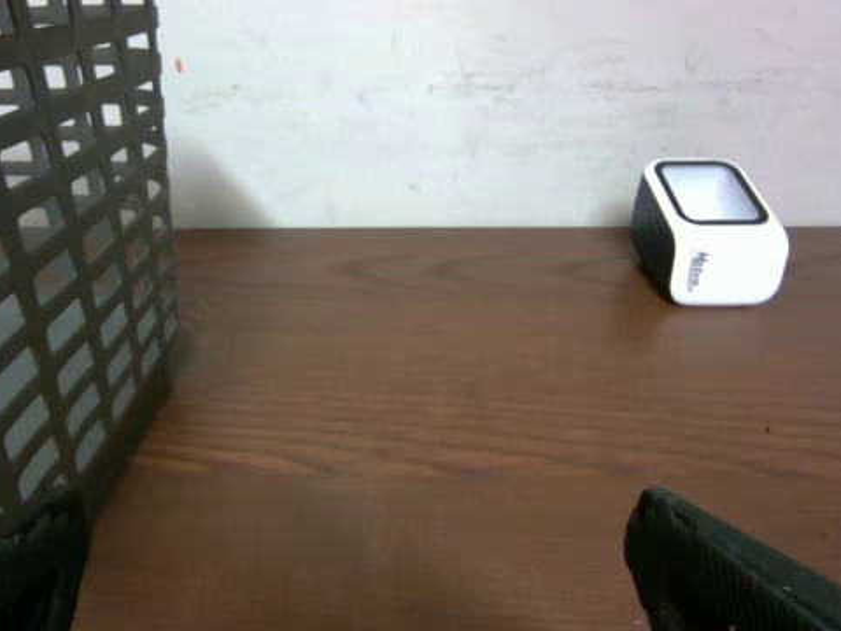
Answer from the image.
Operator: which way to nudge the arm for the scanner at (708,232), left or right
a: right
b: left
Robot: a
Operator: Going 70 centimeters along the direction the fingers point: short of the scanner at (708,232) still?
a: Yes
b: No
Robot: b
